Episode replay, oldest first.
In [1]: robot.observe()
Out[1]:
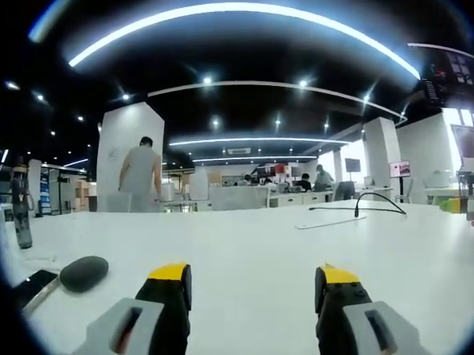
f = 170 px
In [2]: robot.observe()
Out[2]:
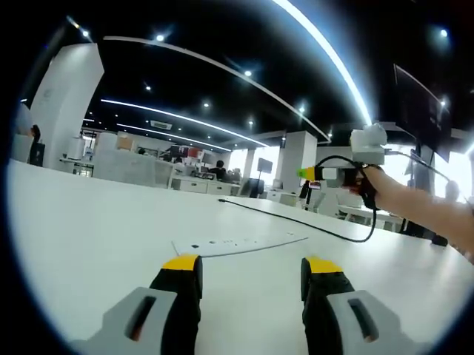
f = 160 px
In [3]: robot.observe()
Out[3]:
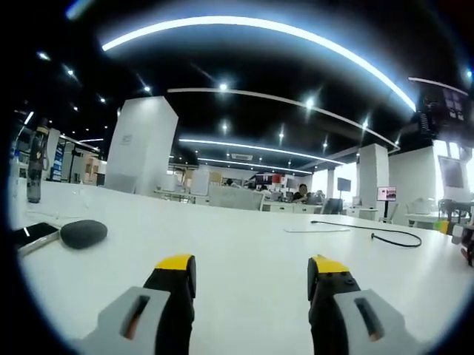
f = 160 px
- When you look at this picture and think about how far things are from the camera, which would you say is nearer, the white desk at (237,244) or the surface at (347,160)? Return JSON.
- {"answer": "white desk at (237,244)"}
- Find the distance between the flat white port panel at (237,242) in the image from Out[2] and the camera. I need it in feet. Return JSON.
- {"answer_ft": 0.8}
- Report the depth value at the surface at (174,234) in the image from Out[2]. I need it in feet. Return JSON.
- {"answer_ft": 0.8}
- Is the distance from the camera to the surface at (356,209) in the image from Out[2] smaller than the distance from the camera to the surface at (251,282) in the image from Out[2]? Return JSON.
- {"answer": false}
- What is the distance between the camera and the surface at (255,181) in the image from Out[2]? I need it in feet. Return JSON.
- {"answer_ft": 8.0}
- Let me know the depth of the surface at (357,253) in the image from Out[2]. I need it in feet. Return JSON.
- {"answer_ft": 0.8}
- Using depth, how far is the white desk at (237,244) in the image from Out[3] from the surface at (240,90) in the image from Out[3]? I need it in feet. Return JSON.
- {"answer_ft": 9.1}
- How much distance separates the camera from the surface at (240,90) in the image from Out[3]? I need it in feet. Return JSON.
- {"answer_ft": 8.1}
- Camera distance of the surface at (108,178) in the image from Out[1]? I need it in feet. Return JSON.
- {"answer_ft": 7.5}
